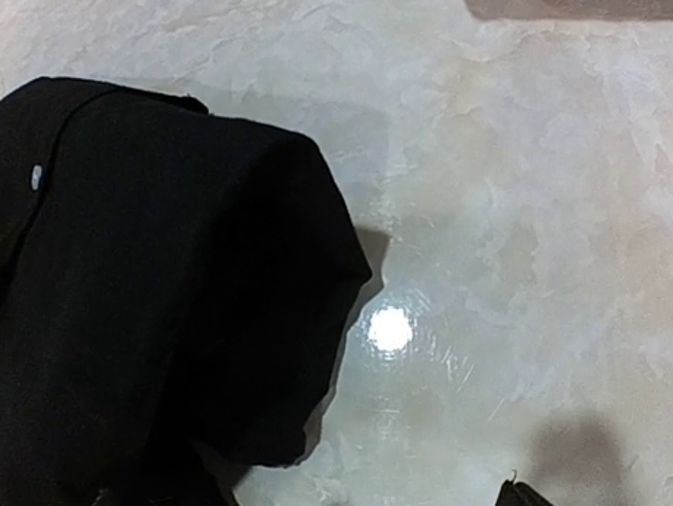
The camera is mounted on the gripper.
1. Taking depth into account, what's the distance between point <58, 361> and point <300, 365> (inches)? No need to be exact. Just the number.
4
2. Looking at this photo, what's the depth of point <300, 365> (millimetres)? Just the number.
193
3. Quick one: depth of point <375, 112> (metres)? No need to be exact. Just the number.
0.23
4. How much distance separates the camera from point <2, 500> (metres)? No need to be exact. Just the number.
0.15
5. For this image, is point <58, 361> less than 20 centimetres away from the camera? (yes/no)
Yes
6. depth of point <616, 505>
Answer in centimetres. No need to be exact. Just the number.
16
